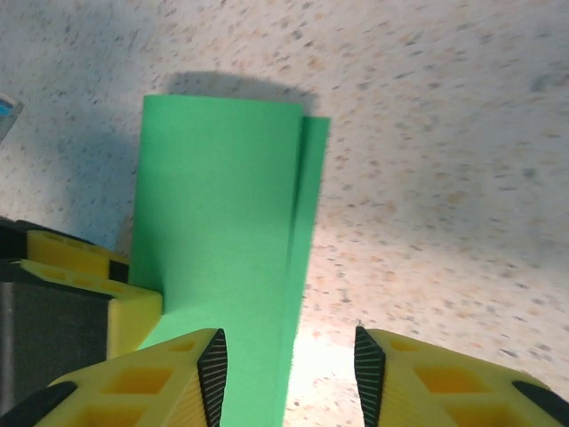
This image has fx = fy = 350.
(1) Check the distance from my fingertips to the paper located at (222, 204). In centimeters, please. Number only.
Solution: 8.8
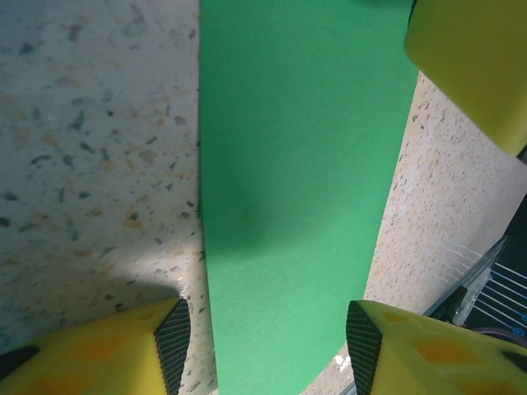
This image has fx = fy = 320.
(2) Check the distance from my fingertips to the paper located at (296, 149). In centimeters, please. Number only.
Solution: 5.0
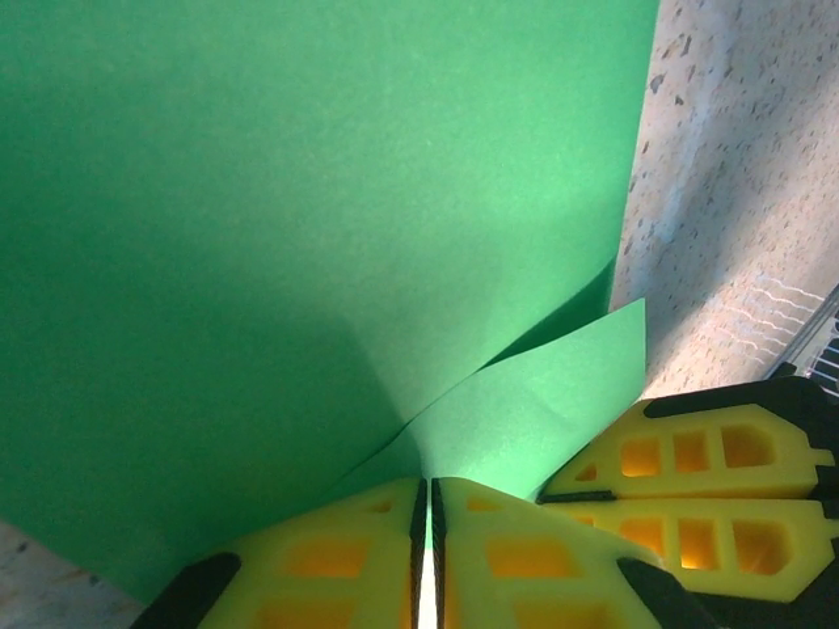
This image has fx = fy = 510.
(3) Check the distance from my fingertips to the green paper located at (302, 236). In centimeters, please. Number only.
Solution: 5.9
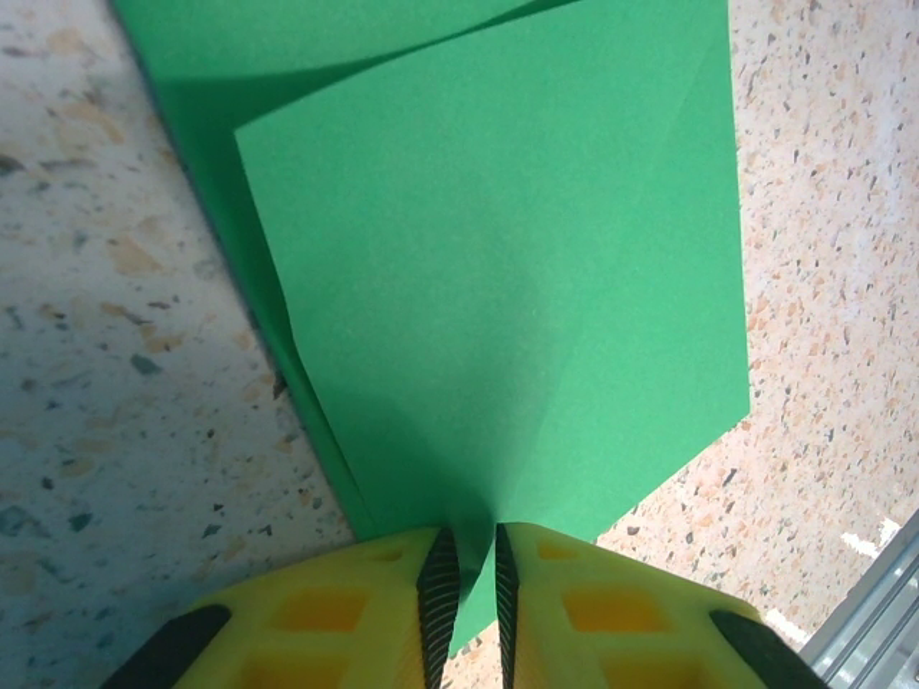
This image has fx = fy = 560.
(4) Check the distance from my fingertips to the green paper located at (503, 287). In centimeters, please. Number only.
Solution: 4.4
